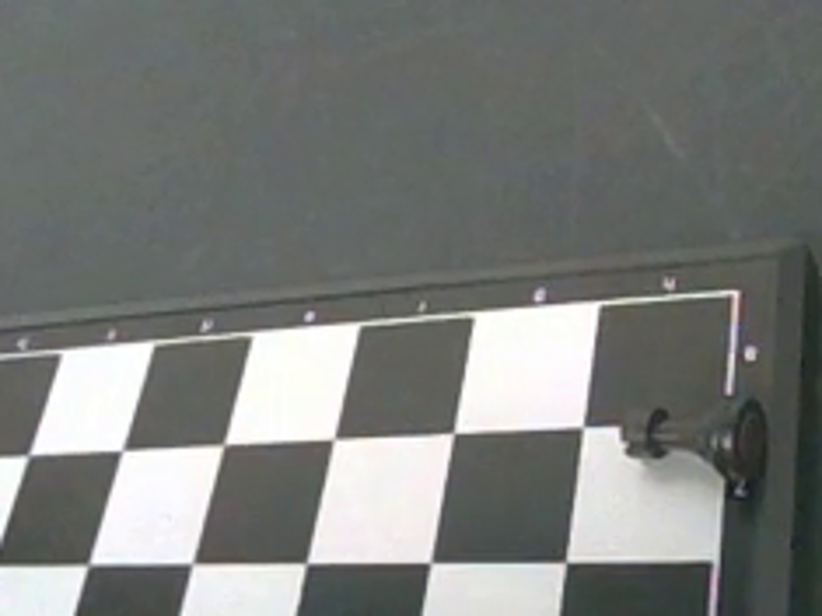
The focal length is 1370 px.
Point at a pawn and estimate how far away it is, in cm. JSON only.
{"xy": [729, 435], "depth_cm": 27.1}
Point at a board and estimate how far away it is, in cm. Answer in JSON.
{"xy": [211, 558], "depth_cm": 32.3}
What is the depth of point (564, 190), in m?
0.36
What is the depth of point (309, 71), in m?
0.42
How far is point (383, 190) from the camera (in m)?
0.39
